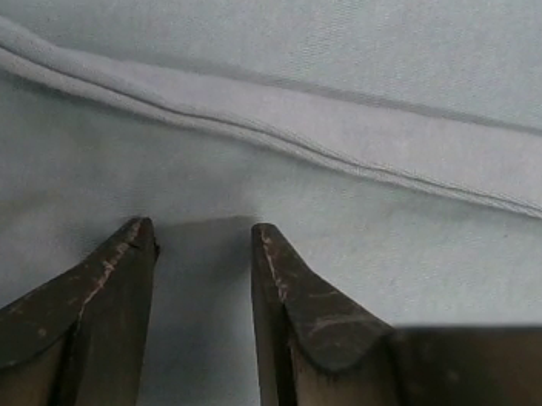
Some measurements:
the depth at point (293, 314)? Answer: 3 inches
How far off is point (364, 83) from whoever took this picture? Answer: 6 inches
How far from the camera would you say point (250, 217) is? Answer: 6 inches
